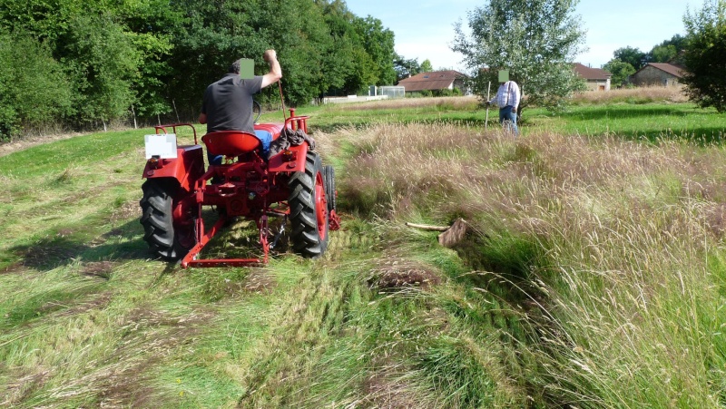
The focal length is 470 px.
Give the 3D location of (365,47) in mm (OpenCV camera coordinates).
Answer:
(335, -23216, 69938)

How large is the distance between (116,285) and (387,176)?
3.41 m

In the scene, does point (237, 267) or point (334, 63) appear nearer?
point (237, 267)

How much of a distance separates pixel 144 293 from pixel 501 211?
9.74ft

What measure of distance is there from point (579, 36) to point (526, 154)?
12928 millimetres

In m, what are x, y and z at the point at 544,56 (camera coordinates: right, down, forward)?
(6.42, -5.25, 16.78)

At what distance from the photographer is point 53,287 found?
3.77 metres

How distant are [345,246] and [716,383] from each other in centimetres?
328

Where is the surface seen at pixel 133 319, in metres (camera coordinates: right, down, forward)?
(-1.54, 0.78, 3.18)

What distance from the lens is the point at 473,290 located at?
3.31m

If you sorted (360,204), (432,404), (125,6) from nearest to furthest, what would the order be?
(432,404) → (360,204) → (125,6)

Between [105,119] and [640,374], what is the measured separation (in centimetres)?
2581

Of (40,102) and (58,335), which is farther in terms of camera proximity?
(40,102)

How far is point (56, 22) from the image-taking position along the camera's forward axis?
2245 centimetres

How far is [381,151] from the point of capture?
739cm

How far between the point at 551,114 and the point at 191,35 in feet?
71.2

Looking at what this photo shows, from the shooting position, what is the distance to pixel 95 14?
79.0 ft

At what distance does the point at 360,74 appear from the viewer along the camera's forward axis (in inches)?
2359

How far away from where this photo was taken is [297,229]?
13.5 ft

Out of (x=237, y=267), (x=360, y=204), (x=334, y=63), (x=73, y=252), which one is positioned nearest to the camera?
(x=237, y=267)

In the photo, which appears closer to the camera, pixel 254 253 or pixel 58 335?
pixel 58 335

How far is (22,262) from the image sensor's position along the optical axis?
4645 mm

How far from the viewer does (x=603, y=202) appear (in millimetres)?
3664
